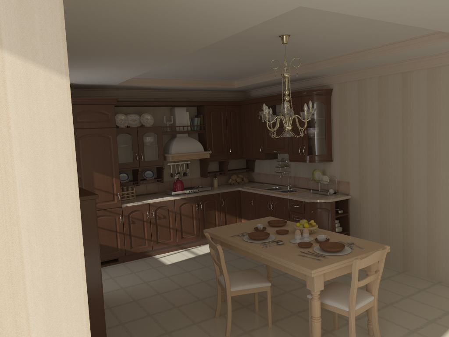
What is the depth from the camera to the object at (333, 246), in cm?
317.9
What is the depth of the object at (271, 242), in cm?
348.6
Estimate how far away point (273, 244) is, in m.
3.385
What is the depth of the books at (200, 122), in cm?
659.6
